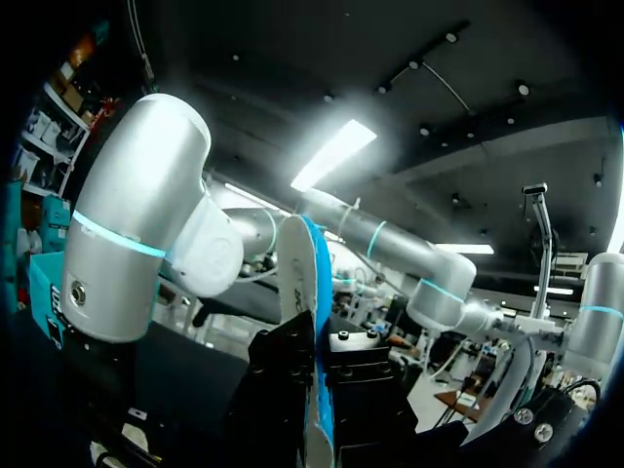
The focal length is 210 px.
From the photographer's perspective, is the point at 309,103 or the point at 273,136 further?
the point at 273,136

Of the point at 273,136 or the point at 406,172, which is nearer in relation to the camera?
the point at 406,172

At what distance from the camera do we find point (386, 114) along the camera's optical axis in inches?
73.14

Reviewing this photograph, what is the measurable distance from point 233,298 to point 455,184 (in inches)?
115.22

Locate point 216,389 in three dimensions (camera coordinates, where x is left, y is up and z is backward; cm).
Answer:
(27.8, -41.3, -40.4)

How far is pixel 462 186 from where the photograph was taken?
2255 mm

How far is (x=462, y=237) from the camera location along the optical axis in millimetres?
3348

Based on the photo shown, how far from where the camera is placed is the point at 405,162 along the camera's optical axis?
241.6cm

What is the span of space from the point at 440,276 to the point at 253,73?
2.747 metres

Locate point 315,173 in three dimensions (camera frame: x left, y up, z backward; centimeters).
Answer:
(3.4, 87.9, -262.8)

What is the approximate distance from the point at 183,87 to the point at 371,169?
3323 millimetres

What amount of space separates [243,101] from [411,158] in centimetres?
244.5

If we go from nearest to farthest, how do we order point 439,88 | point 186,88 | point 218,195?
1. point 439,88
2. point 186,88
3. point 218,195

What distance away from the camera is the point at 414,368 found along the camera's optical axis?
1748 mm

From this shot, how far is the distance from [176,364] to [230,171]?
14.435ft

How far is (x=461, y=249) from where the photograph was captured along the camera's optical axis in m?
3.286

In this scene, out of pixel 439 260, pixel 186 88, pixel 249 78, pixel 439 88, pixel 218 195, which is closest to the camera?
pixel 439 260

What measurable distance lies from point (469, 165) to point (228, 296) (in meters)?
2.856

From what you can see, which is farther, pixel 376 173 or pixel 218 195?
pixel 218 195

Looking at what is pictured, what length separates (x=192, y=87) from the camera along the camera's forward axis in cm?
207.3

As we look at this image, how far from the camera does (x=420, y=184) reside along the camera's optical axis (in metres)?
2.666

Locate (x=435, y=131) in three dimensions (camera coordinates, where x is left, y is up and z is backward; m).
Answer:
(-1.272, 1.177, -1.745)

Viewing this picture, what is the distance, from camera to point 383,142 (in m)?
2.275
